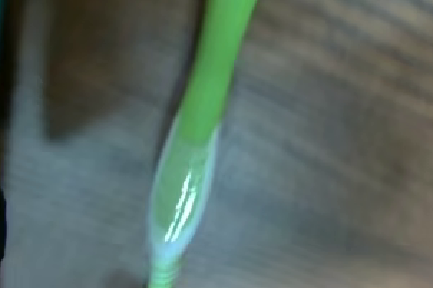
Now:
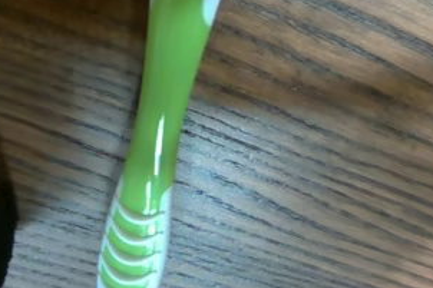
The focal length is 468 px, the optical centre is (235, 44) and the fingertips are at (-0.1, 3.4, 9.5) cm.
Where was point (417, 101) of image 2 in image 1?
out of view
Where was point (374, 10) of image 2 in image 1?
out of view
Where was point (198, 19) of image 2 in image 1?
out of view
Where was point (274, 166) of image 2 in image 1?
[305, 117]
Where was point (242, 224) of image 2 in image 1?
[272, 175]
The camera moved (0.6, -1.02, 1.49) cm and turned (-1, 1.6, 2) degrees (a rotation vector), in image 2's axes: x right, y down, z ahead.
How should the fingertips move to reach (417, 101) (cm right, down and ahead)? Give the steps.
Same point in image 1: out of view, so can't triangulate
Depth ~ 9.1 cm
Right of the camera = (x - centre x) * depth / focal length = (417 - 235) * 9.1 / 468 = 3.5 cm
Down from the camera = (y - centre y) * depth / focal length = (101 - 44) * 9.1 / 468 = 1.1 cm
From the fingertips = (right, down, depth) - fingertips = (3.5, 1.1, 9.1) - (-0.1, 3.4, 9.5) = (3.6, -2.3, -0.4) cm
Would the fingertips close on that exact spot? no
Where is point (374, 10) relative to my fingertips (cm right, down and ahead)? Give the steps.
Same point in image 1: out of view, so can't triangulate
Depth ~ 8.3 cm
Right of the camera = (x - centre x) * depth / focal length = (374 - 235) * 8.3 / 468 = 2.5 cm
Down from the camera = (y - centre y) * depth / focal length = (10 - 44) * 8.3 / 468 = -0.6 cm
From the fingertips = (right, down, depth) - fingertips = (2.5, -0.6, 8.3) - (-0.1, 3.4, 9.5) = (2.6, -4.0, -1.2) cm
Would the fingertips close on that exact spot? no
